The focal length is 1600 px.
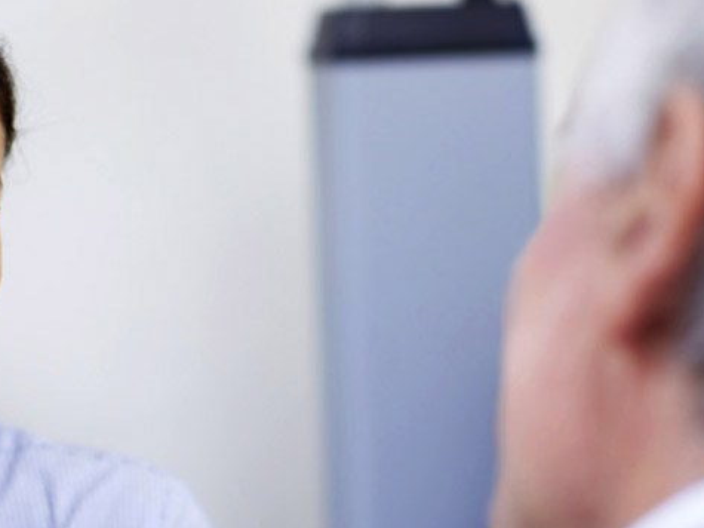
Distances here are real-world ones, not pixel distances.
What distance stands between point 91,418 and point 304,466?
0.99 ft

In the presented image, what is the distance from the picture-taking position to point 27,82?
1967mm

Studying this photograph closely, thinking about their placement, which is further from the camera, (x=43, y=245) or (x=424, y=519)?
(x=43, y=245)

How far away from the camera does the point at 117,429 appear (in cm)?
205

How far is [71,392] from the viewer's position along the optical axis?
203cm

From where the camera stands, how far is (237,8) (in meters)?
2.08

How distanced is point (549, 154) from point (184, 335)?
1.91ft

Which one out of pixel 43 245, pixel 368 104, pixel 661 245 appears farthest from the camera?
pixel 43 245

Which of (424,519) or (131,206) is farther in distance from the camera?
(131,206)

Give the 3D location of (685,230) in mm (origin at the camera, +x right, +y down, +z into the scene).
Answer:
(103, -10, 508)

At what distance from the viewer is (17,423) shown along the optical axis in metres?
2.02

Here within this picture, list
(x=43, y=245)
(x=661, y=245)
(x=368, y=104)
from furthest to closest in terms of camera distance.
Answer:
(x=43, y=245)
(x=368, y=104)
(x=661, y=245)

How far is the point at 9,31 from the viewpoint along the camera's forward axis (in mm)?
1971

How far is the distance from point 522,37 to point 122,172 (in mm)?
926

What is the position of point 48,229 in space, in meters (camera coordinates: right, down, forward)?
(-0.38, -0.04, 2.00)

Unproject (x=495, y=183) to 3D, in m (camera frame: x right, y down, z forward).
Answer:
(0.10, -0.06, 1.19)

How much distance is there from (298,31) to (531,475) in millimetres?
1582

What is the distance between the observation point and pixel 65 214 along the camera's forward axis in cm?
201

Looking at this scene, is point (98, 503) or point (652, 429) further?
point (98, 503)

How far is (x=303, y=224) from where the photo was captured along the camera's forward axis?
2.12 meters

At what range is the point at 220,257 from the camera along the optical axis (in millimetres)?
2086

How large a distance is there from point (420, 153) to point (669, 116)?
0.66 m

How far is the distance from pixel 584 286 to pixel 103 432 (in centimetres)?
156
